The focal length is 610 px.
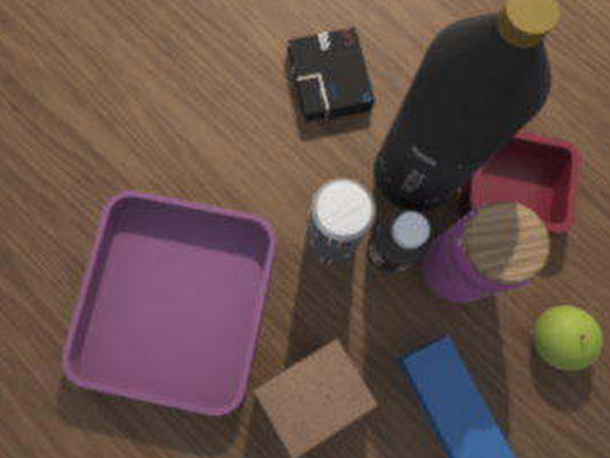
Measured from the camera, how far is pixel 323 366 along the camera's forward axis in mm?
547

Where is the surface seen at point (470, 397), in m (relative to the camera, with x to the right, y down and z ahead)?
(0.151, 0.153, 0.572)

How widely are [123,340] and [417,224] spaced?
306mm

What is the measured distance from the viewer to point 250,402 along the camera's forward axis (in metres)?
0.596

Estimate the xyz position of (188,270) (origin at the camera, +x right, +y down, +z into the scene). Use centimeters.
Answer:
(-11.8, 4.2, 61.6)

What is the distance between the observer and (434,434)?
0.597 metres

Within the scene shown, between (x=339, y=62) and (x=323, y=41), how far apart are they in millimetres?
29

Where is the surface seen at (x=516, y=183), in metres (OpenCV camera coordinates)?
(0.222, -0.048, 0.649)

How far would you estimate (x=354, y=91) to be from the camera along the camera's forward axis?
0.637 m

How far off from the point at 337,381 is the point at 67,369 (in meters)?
0.247

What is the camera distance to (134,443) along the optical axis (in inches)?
22.98

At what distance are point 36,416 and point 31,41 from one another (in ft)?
1.318

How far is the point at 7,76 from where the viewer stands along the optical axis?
25.78 inches

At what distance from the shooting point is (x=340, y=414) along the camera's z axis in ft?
1.769

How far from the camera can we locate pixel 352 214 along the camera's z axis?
19.69 inches

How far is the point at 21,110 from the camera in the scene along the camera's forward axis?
647 mm
